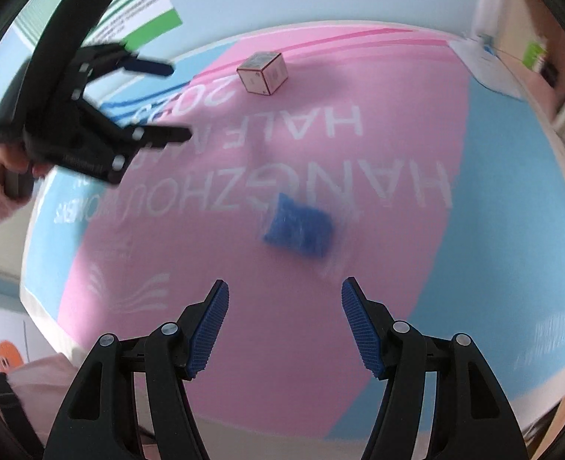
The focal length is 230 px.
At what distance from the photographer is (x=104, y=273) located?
0.747 feet

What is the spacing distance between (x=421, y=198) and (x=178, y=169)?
0.837 feet

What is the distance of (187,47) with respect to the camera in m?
0.370

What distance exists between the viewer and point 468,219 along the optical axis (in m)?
0.151

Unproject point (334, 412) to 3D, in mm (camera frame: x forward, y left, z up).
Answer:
(133, -40, -143)

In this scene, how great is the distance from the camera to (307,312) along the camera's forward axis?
16.4cm

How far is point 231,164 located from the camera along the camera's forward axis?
0.732 feet

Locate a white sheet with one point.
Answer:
[483,62]

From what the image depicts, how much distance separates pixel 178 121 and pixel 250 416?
35.7 cm

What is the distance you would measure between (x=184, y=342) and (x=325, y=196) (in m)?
0.154

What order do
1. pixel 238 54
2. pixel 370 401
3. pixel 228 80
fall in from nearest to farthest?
pixel 370 401
pixel 228 80
pixel 238 54

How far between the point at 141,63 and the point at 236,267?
0.699ft

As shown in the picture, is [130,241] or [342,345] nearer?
[342,345]

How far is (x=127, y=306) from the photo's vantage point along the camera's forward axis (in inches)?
8.04

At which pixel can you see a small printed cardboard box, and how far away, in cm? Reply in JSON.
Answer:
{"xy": [262, 73], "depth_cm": 21.6}

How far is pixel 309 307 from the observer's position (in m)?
0.165

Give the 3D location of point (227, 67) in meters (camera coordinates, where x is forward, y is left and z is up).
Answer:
(0.295, 0.091, 0.264)

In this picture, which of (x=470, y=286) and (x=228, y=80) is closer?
(x=470, y=286)

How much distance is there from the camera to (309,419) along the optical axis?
13.5cm
